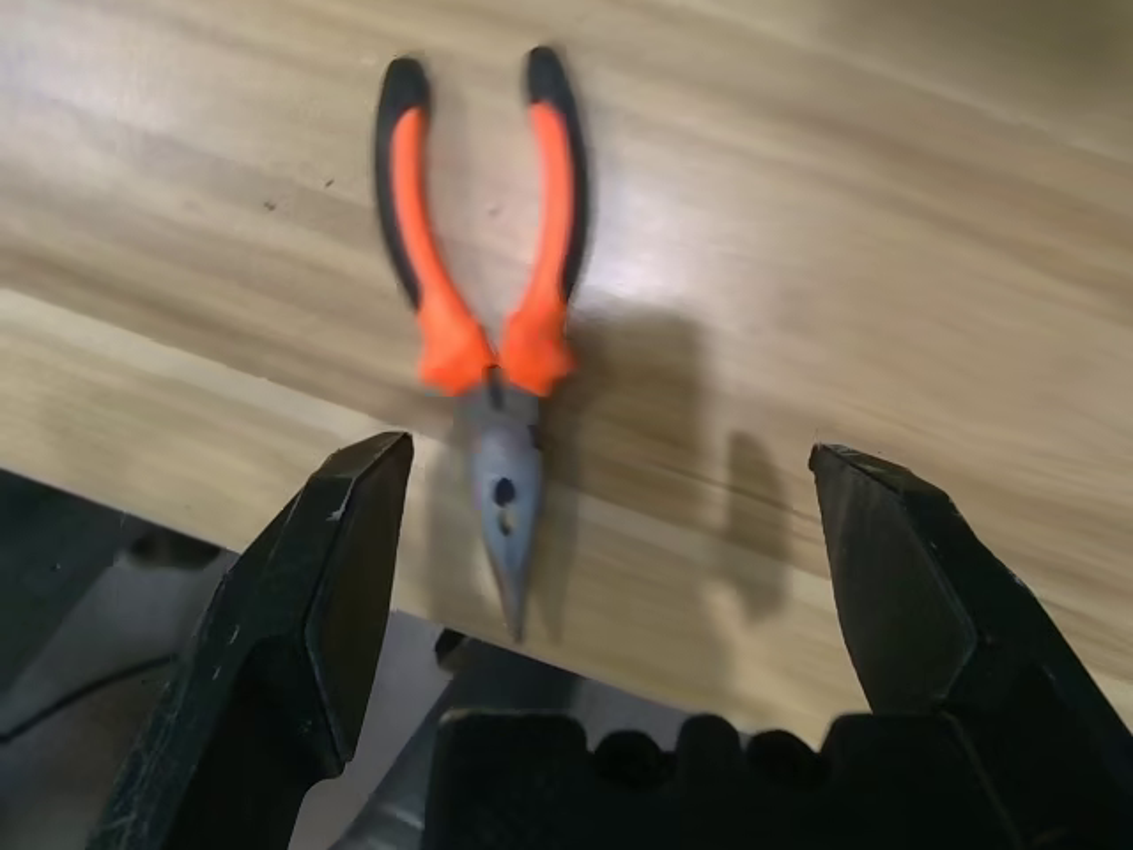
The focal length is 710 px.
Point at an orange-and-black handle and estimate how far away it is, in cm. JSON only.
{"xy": [457, 358], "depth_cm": 20.0}
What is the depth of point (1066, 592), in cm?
21.3
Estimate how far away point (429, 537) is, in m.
0.217
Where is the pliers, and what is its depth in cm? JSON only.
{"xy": [498, 388], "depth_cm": 20.2}
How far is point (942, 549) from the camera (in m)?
0.091
